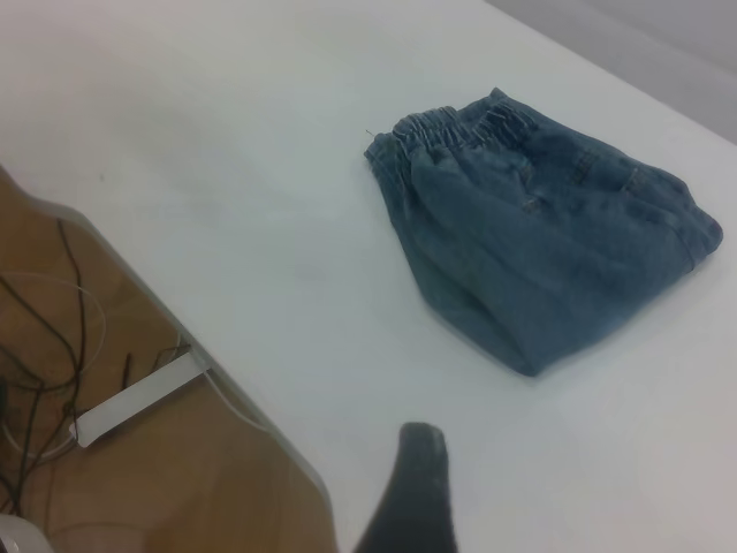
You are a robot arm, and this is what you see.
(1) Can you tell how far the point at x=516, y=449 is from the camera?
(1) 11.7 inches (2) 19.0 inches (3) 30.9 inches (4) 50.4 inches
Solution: (2)
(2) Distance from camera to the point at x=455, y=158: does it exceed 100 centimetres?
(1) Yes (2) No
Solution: (2)
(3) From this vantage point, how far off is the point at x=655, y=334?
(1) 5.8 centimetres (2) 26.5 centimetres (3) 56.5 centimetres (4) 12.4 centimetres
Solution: (3)
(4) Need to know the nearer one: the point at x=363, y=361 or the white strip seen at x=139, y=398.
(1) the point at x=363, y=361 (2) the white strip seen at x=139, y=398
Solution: (1)
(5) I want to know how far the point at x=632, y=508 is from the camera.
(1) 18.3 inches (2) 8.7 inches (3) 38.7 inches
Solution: (1)
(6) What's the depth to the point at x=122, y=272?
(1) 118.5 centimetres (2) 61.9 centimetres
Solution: (2)
